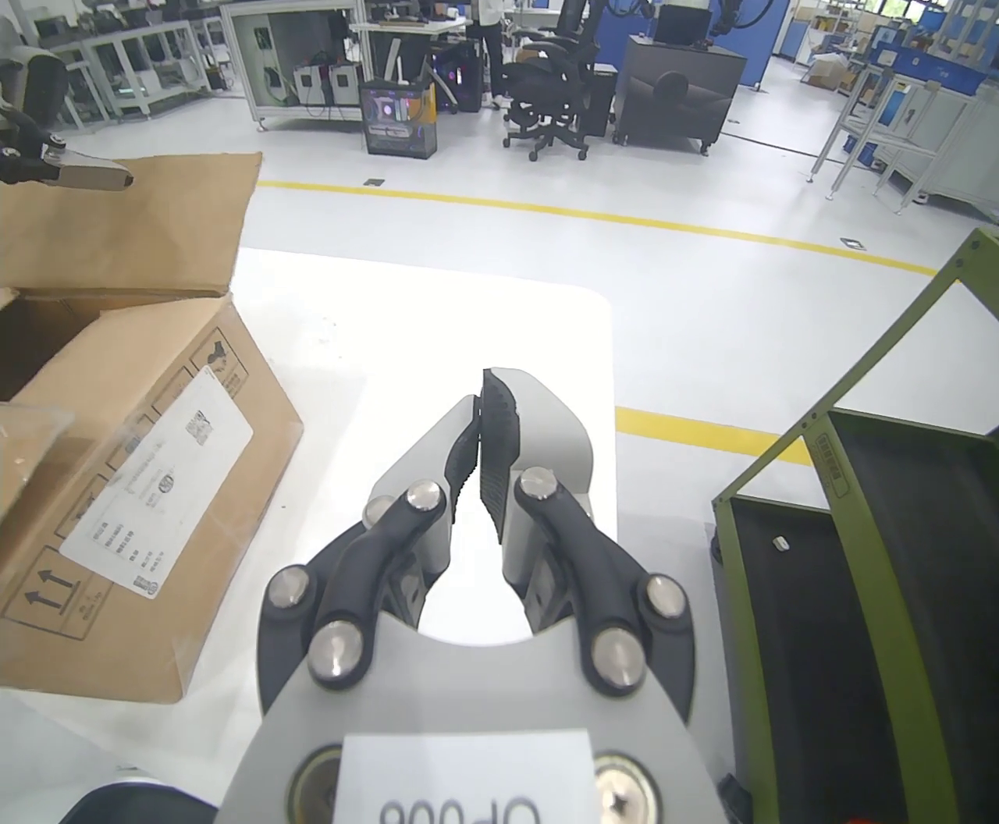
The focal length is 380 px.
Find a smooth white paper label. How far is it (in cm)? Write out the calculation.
Pixel: (154, 484)
Opposite edges: (103, 577), (220, 383)
Apparent size = sqrt((220 - 103)^2 + (577 - 383)^2) = 227 px
True size: about 13.3 cm
Depth = focal length * true size / apparent size = 380 * 13.3 / 227 = 22.3 cm
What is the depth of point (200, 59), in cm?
373.8
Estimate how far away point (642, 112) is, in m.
2.727
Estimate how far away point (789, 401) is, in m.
1.273
